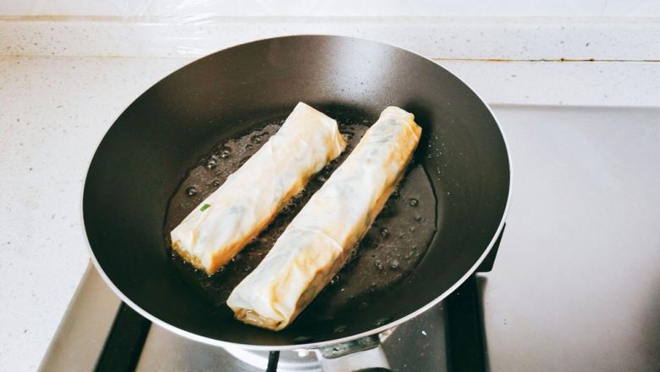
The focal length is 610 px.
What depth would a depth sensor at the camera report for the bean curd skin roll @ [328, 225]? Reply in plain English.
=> The range from the camera to the bean curd skin roll @ [328, 225] is 14.2in.
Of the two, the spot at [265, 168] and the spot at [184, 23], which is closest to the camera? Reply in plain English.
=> Depth-wise, of the spot at [265, 168] and the spot at [184, 23], the nearer is the spot at [265, 168].
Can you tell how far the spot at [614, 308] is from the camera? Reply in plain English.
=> The distance between the lens and the spot at [614, 308] is 13.8in.
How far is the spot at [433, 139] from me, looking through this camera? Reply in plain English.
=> Relative to the camera, the spot at [433, 139] sits at a depth of 16.1in.
